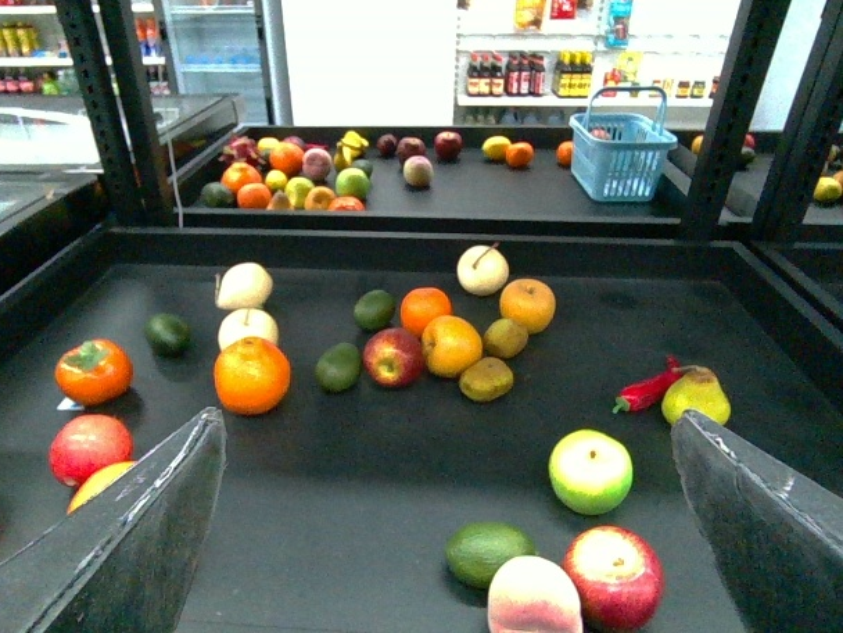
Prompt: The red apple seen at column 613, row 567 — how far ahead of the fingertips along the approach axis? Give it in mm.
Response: 215

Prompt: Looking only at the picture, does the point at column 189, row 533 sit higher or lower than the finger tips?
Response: lower

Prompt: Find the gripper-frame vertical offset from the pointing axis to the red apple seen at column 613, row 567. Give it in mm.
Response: down 353

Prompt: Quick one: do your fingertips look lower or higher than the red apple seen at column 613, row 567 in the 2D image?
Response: higher

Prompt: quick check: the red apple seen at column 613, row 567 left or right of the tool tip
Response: right

